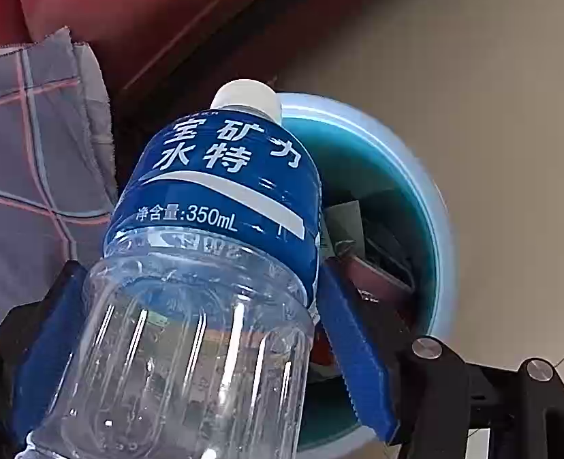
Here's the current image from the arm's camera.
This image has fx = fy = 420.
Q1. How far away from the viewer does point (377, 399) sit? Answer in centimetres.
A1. 8.0 centimetres

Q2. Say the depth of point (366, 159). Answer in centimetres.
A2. 26.7 centimetres

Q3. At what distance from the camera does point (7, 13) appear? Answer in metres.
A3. 0.476 metres

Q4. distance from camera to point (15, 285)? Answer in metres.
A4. 0.274 metres

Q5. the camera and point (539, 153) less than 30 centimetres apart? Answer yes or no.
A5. no

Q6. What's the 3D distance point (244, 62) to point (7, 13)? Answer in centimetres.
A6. 38.3 centimetres

